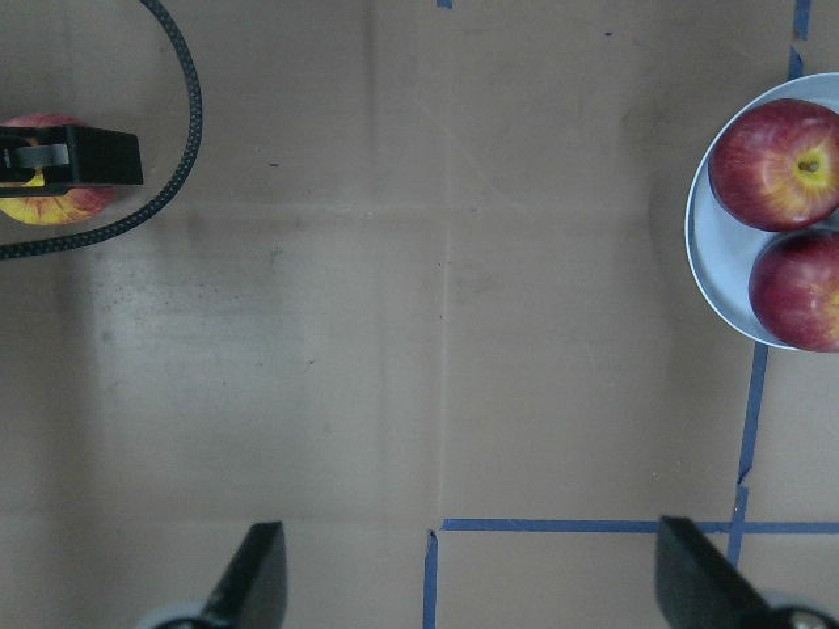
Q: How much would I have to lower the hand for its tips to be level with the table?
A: 11.1 inches.
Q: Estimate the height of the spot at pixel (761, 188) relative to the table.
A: 2.6 inches.
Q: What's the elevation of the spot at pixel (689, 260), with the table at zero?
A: 0.8 inches.
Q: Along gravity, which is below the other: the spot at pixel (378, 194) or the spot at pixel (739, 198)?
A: The spot at pixel (378, 194).
